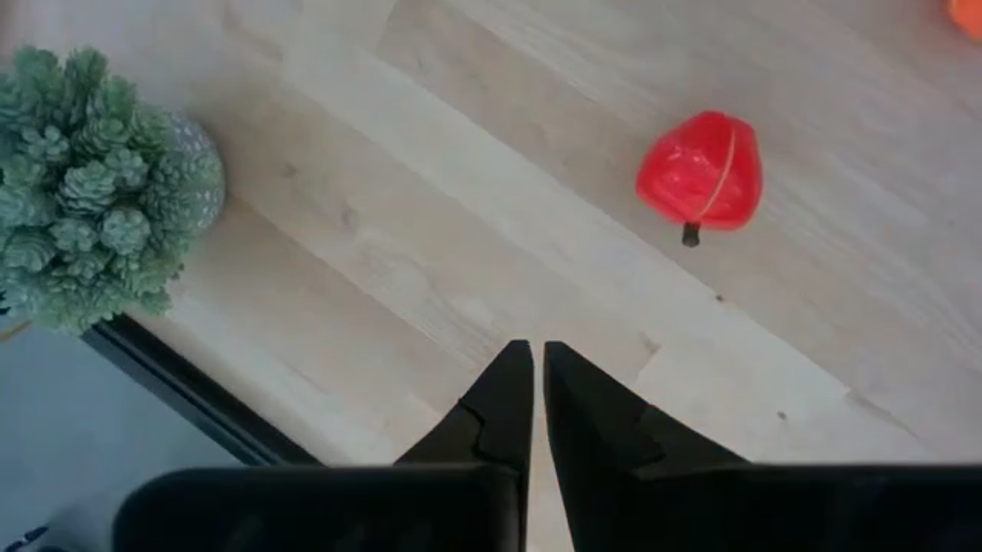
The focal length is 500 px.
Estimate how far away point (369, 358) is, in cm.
36.6
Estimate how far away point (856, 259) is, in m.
0.262
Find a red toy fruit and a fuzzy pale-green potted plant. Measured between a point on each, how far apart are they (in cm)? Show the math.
Red toy fruit: pixel (700, 178), depth ≈ 22.7 cm
Fuzzy pale-green potted plant: pixel (111, 166), depth ≈ 24.6 cm
Gap across the image ≈ 28.7 cm
Depth gap = 24.6 - 22.7 = 1.9 cm
Distance = √(gap across the image² + depth gap²) = √(28.7² + 1.9²) = 28.8 cm
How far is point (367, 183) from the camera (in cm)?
32.5
